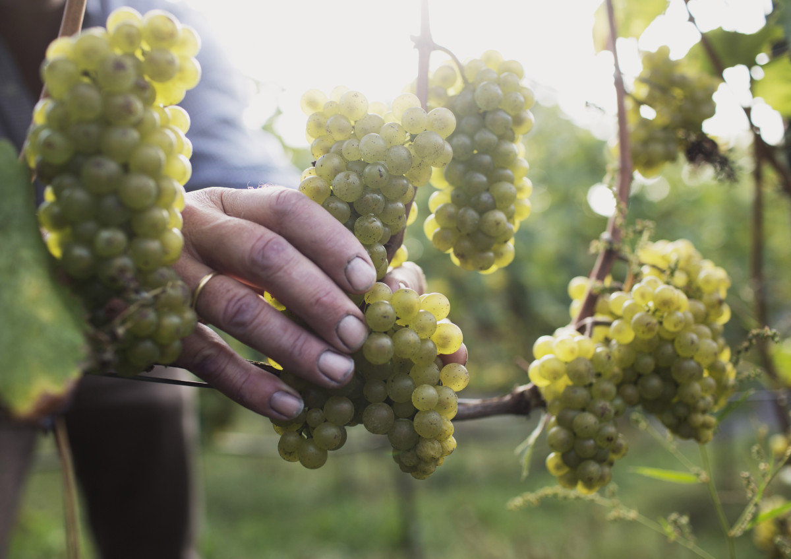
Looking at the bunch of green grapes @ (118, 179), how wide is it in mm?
Maybe 71 millimeters.

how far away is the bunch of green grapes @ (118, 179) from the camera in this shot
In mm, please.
308 millimeters.

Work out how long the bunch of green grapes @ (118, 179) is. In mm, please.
It's about 170 millimeters long.

